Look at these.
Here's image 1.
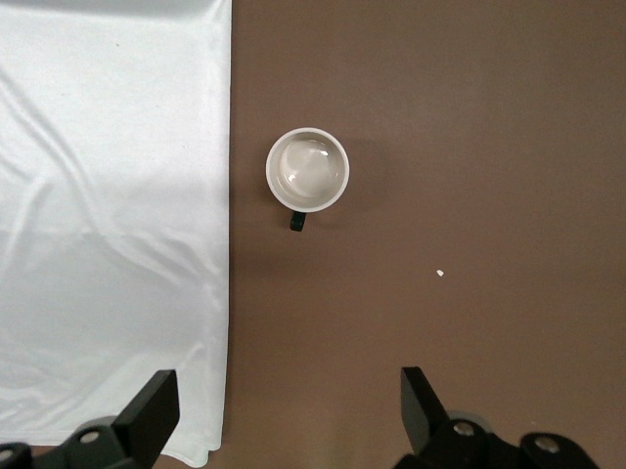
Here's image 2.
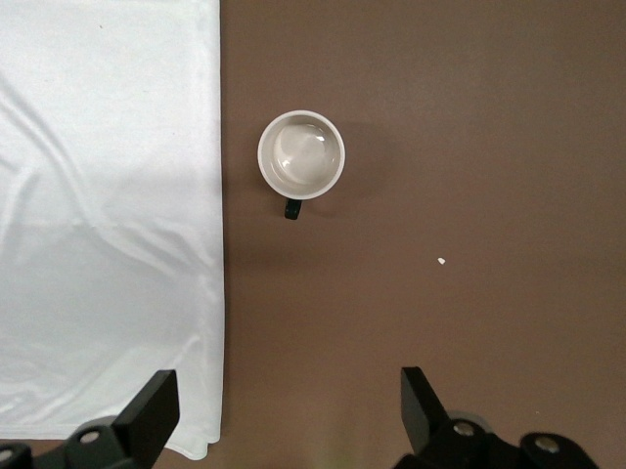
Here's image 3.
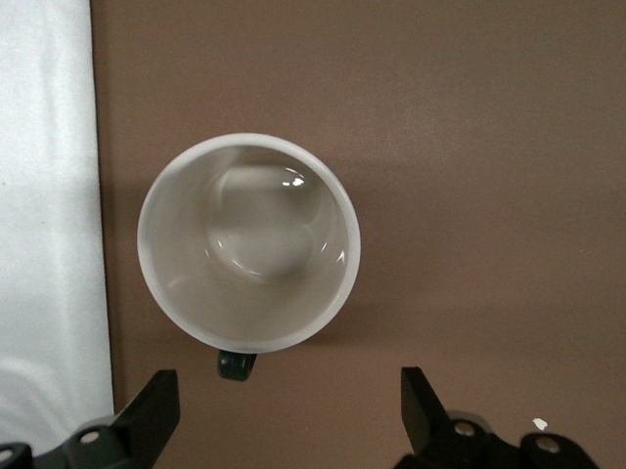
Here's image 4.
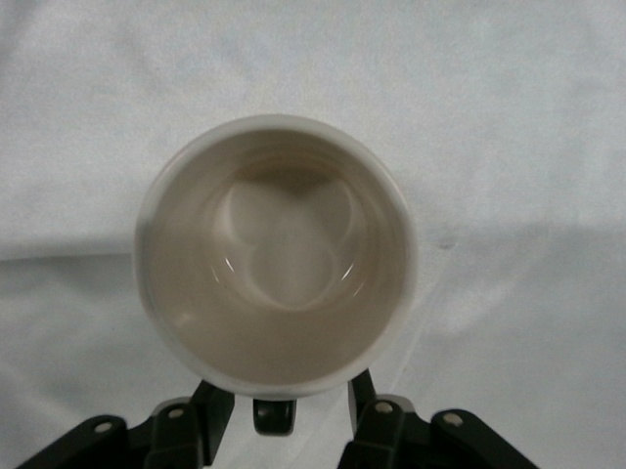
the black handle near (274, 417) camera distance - 14.4 centimeters
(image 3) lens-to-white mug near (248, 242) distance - 24.7 centimeters
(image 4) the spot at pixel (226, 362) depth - 12.9 centimeters
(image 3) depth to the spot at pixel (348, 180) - 23.9 centimeters
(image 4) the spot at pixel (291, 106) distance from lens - 20.7 centimeters
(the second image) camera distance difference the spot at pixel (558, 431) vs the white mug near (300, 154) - 9.5 centimeters
